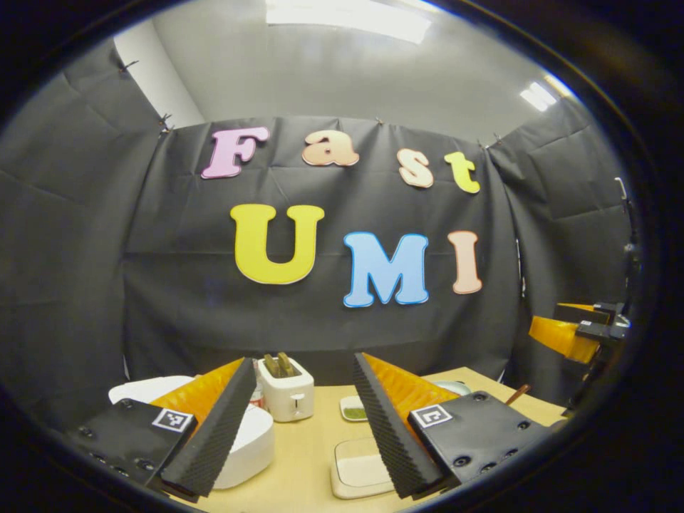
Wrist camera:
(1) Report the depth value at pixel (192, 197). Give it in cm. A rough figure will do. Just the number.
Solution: 80
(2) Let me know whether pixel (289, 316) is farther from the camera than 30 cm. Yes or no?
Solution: Yes
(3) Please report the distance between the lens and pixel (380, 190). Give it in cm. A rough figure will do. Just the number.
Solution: 98
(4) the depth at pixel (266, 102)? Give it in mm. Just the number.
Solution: 1939
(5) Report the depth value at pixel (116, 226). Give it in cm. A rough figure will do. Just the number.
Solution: 60
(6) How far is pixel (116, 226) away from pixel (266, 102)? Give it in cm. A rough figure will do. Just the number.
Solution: 230
